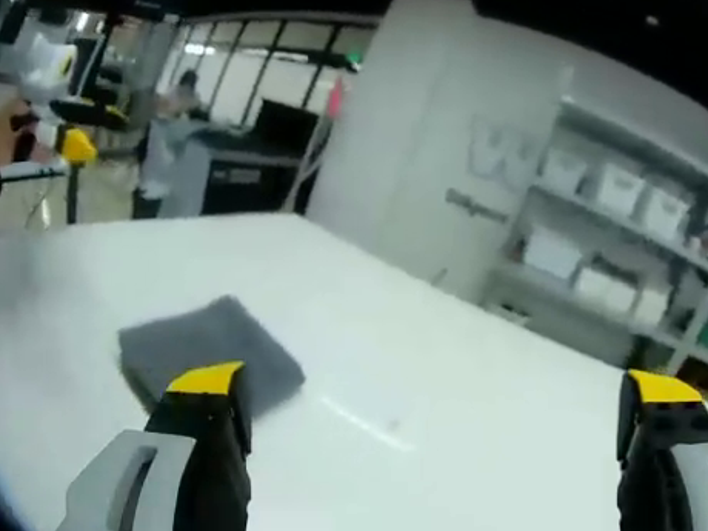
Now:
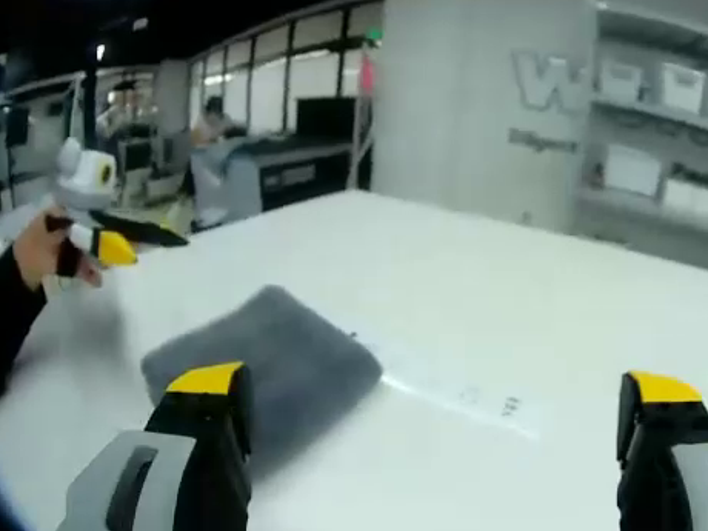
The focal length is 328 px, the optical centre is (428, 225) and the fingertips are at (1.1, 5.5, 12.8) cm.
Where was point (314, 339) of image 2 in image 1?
[261, 347]
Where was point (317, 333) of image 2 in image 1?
[264, 344]
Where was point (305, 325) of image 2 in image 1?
[255, 336]
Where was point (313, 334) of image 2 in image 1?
[260, 344]
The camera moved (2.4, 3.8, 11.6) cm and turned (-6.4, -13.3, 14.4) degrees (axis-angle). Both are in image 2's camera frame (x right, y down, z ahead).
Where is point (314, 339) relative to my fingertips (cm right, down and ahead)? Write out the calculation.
Same point in image 1: (261, 347)
Lens distortion: too large to triangulate
Depth by eye ~ 28.5 cm
Right of the camera ~ -10.8 cm
Down from the camera ~ 10.8 cm
Offset = (right, down, depth) - fingertips = (-10.8, 10.8, 28.5) - (1.1, 5.5, 12.8) = (-11.9, 5.3, 15.7) cm
Would closing now pinch that exact spot? no
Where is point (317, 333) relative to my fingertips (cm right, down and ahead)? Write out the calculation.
Same point in image 1: (264, 344)
Lens distortion: too large to triangulate
Depth by eye ~ 29.3 cm
Right of the camera ~ -10.8 cm
Down from the camera ~ 10.4 cm
Offset = (right, down, depth) - fingertips = (-10.8, 10.4, 29.3) - (1.1, 5.5, 12.8) = (-11.9, 4.9, 16.5) cm
Would closing now pinch that exact spot? no
